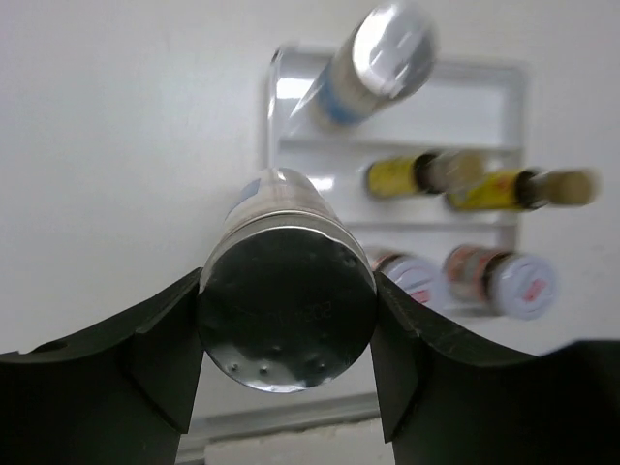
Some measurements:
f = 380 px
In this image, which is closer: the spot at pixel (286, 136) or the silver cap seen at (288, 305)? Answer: The nearer one is the silver cap seen at (288, 305).
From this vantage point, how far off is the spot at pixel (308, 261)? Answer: The spot at pixel (308, 261) sits about 11.3 cm away.
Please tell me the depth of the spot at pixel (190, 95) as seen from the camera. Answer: I'd say 37.3 cm.
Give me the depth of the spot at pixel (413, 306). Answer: About 10.3 cm.
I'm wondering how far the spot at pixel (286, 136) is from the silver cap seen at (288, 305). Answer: Looks like 29.4 cm.
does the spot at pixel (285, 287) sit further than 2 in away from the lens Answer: Yes
